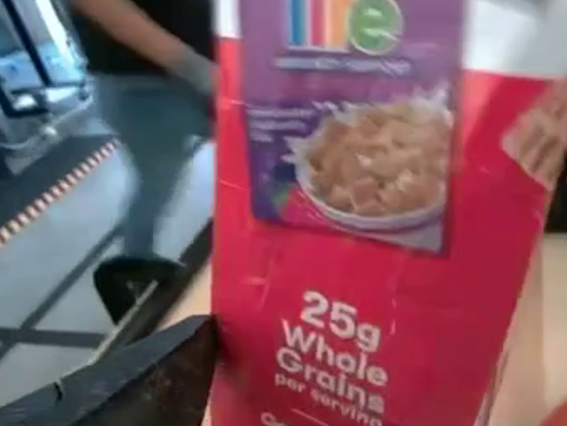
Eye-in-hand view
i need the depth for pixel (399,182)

0.08 m

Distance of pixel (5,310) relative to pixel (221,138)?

2.40 m

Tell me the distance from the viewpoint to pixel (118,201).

2.84 m

